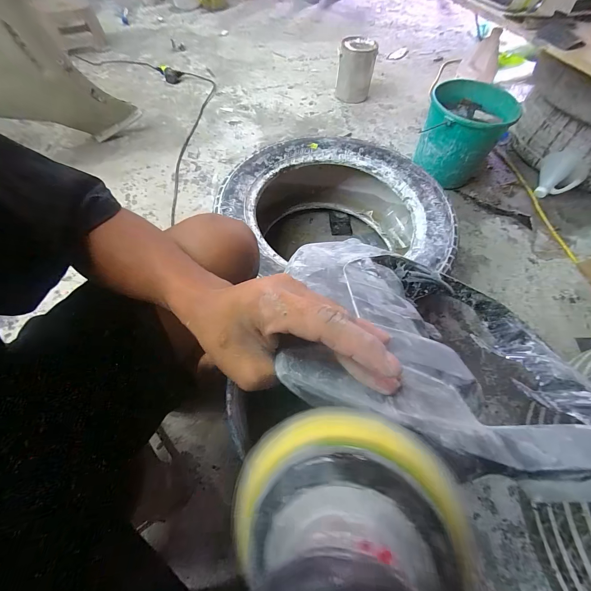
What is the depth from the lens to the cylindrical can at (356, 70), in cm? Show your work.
Edge pixels: (362, 36), (347, 103)
True size parallel to the image plane ≈ 31.6 cm
Apparent size = sqrt((362 - 347)^2 + (103 - 36)^2) = 69 px
Focal length ≈ 290 px
Depth = focal length * true size / apparent size = 290 * 31.6 / 69 = 132.8 cm
